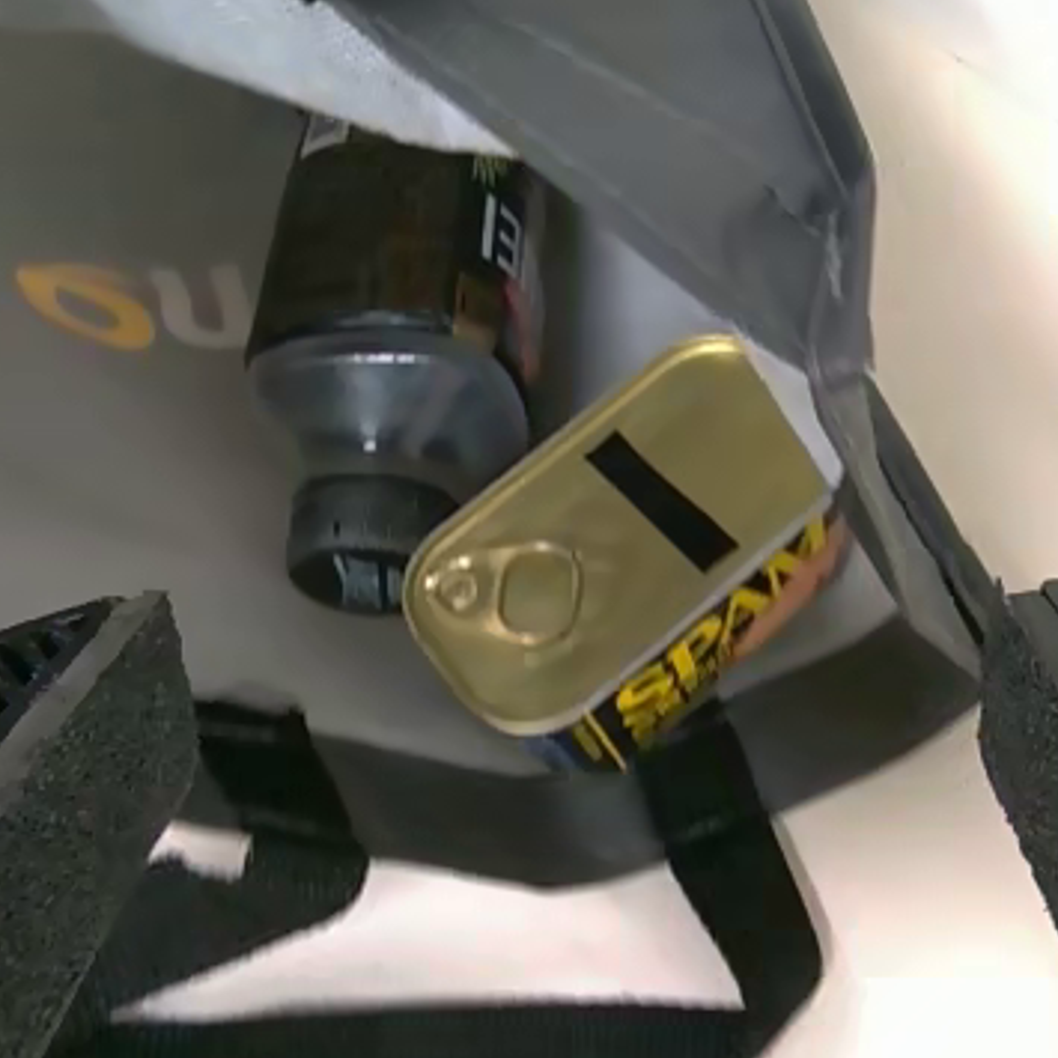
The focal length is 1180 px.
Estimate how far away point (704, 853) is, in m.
0.268
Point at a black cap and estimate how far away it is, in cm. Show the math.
Position in the image: (359, 526)
Endpoints: (325, 602), (388, 477)
Apparent size = √((388 - 325)² + (602 - 477)²) = 140 px
Actual size ≈ 3.3 cm
Depth = focal length · actual size / apparent size = 1180 · 3.3 / 140 = 27.8 cm
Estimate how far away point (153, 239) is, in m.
0.336
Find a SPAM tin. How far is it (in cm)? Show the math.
Position in the image: (651, 546)
Endpoints: (543, 448), (720, 669)
Apparent size = √((720 - 543)² + (669 - 448)²) = 283 px
Actual size ≈ 6.4 cm
Depth = focal length · actual size / apparent size = 1180 · 6.4 / 283 = 26.7 cm
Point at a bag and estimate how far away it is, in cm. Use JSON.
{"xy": [16, 78], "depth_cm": 35.0}
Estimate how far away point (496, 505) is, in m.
0.259
